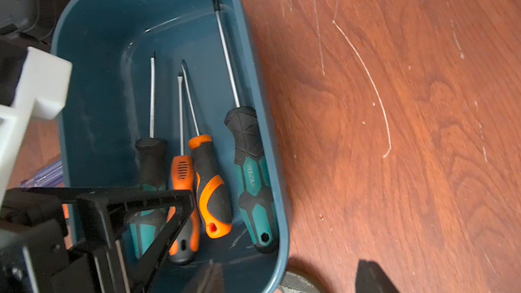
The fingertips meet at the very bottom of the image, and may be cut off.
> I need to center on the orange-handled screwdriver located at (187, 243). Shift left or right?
Easy: left.
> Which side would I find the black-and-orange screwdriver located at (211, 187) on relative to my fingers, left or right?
From what I can see, left.
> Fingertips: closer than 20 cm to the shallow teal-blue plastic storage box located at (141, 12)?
no
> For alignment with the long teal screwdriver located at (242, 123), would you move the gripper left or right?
Should be left.
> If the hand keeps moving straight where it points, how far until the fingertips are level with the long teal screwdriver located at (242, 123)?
Still 14.5 cm.
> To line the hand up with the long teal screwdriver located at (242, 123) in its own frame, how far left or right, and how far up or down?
To line the gripper up with the long teal screwdriver located at (242, 123) in its own frame, it should move 4.4 cm left and 2.2 cm down.
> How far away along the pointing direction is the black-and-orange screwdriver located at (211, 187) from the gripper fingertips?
Roughly 12.6 cm ahead of the tips.
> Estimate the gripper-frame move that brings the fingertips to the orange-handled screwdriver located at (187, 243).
Go 9.0 cm left, 10.8 cm down and 10.9 cm forward.
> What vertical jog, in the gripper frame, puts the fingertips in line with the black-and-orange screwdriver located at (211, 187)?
Go 6.6 cm down.
